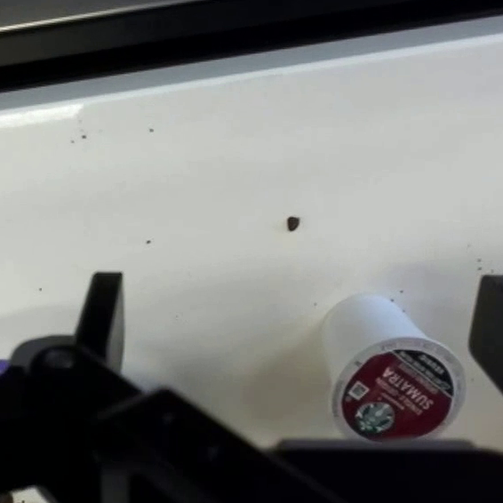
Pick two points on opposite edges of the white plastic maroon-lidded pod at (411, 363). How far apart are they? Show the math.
Real size ≈ 4.4 cm
Edges: (330, 373), (456, 358)
Size in pixels = sqrt((456 - 330)^2 + (373 - 358)^2) = 127 px
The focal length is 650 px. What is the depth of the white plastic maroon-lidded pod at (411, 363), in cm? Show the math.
Depth = focal length * real size / size in pixels = 650 * 4.4 / 127 = 22.5 cm
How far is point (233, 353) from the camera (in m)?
0.28
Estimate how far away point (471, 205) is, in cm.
25.5
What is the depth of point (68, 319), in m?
0.27
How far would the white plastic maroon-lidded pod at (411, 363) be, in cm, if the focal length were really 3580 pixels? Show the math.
Depth = focal length * real size / size in pixels = 3580 * 4.4 / 127 = 124.0 cm
